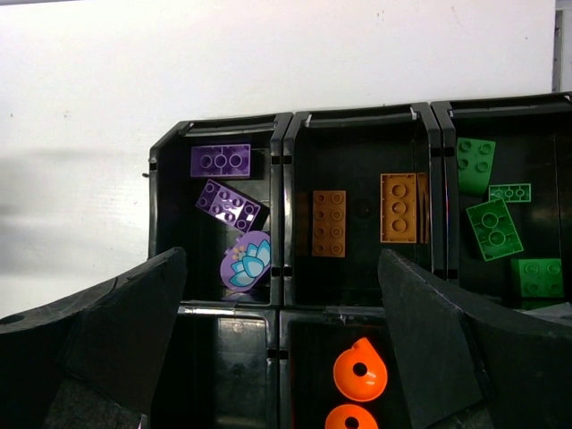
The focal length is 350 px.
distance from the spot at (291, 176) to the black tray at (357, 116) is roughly 9.1 cm
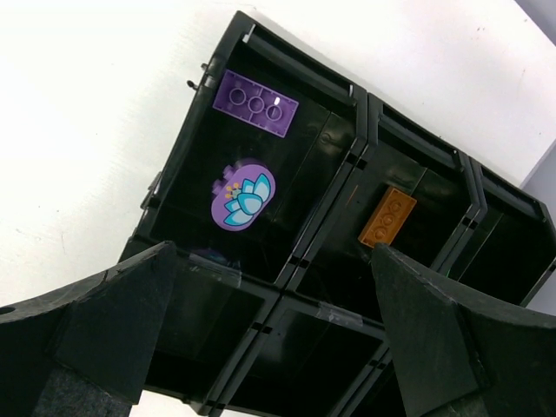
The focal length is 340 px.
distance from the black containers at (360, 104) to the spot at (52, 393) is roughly 25.4 cm
